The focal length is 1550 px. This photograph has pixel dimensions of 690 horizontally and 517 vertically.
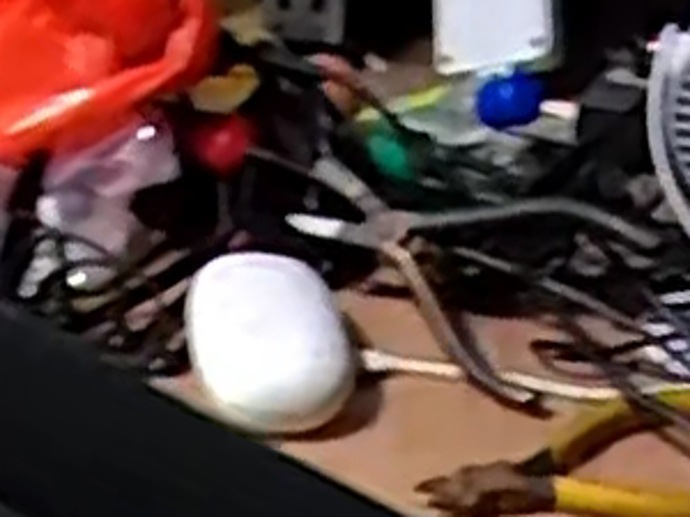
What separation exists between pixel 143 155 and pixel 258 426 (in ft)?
0.490

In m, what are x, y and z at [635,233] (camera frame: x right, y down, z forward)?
(0.112, -0.010, 0.592)

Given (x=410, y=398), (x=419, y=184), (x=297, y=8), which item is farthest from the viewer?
(x=297, y=8)

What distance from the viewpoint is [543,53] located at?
925 mm

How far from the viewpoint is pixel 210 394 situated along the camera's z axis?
554mm

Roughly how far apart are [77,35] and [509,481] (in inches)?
11.00

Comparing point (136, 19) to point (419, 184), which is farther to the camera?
point (419, 184)

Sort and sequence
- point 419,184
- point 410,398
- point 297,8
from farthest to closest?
point 297,8 → point 419,184 → point 410,398

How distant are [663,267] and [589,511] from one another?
0.142 metres

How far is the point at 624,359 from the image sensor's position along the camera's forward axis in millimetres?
605

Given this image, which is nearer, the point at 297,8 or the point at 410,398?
the point at 410,398

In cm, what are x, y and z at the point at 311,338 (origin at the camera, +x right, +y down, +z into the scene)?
(-1.2, 2.9, 56.3)

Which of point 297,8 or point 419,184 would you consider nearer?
point 419,184

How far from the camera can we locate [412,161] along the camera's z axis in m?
0.703

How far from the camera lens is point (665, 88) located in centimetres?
62.7

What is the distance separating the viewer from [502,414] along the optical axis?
22.66 inches

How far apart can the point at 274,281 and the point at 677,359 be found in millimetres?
159

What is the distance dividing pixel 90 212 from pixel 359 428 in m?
0.173

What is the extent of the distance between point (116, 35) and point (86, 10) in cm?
1.7

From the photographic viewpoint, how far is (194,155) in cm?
67.6

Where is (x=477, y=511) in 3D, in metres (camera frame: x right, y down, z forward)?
(0.043, 0.083, 0.511)

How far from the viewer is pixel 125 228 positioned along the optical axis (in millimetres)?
674

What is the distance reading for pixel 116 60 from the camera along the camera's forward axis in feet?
2.162
